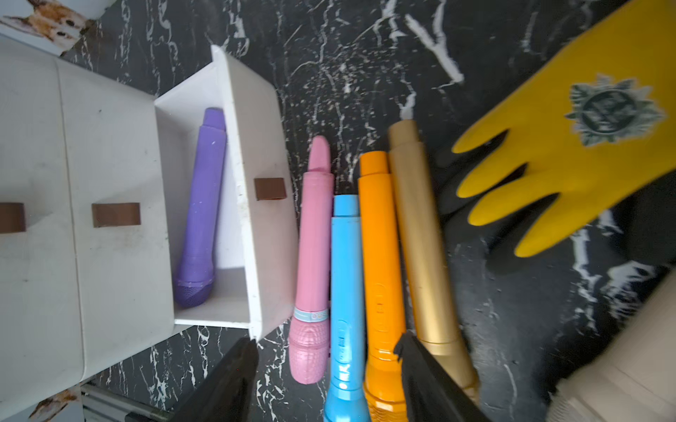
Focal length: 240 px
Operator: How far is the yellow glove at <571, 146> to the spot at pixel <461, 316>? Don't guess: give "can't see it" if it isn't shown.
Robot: 14.7 cm
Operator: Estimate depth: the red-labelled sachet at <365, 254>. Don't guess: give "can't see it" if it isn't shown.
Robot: can't see it
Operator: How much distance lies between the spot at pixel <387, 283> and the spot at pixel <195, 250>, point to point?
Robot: 23.8 cm
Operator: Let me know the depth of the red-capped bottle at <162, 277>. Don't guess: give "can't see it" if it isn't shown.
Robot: can't see it
